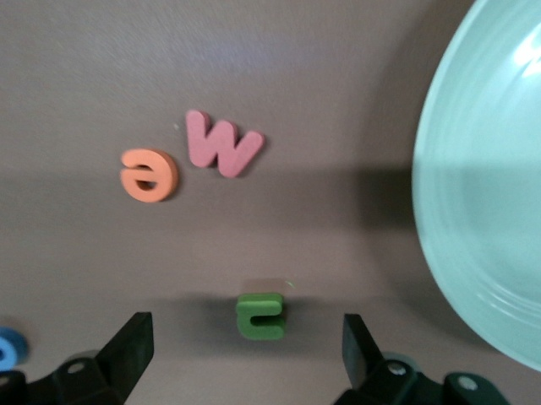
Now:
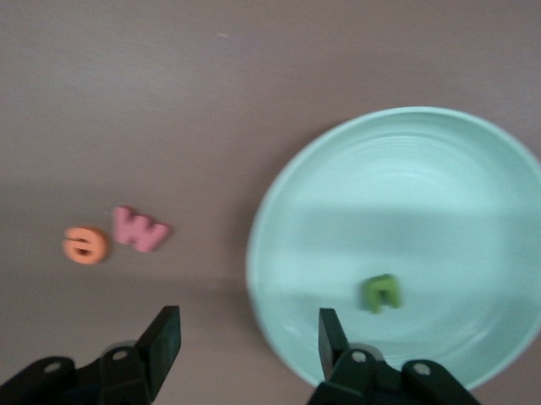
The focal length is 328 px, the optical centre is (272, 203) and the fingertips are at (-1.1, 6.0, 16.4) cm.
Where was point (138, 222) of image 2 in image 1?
[221, 133]
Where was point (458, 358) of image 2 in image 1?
out of view
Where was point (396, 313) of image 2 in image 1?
out of view
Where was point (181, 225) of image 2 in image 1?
[279, 134]
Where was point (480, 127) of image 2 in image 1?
out of view
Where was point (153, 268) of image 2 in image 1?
[244, 202]
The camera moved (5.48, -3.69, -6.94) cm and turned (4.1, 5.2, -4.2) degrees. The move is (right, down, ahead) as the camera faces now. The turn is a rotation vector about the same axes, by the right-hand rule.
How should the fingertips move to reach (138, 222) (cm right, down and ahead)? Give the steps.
In image 1: (221, 133)
Lens distortion: small
Without the rotation = (221, 133) rotated by (-4.1, -5.2, 4.2) degrees = (195, 152)
Parallax in y = 152 - 222 = -70 px
Pixels from centre = 152 - 203 = -51 px
Depth = (focal length · move down - pixels from centre · move ahead) / parallax = (328 · (-3.69) - (-51) · (-6.94)) / (-70) = (-1210.32 - 353.94) / (-70) = -1564.26 / (-70) = 22.3 cm
Right of the camera = (x - centre x) · depth / focal length = (138 - 272) · 22.3 / 328 = -9.1 cm
Down from the camera = (y - centre y) · depth / focal length = (222 - 203) · 22.3 / 328 = 1.3 cm
Offset = (right, down, depth) - fingertips = (-9.1, 1.3, 22.3) - (-1.1, 6.0, 16.4) = (-8.0, -4.7, 5.9) cm
Would closing now pinch that exact spot? no
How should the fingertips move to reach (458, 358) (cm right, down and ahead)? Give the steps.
In image 1: out of view, so can't triangulate
Estimated depth ≈ 23.1 cm
Right of the camera ≈ 13.3 cm
Down from the camera ≈ 11.0 cm
Offset = (right, down, depth) - fingertips = (13.3, 11.0, 23.1) - (-1.1, 6.0, 16.4) = (14.4, 5.0, 6.7) cm
Would closing now pinch that exact spot? no
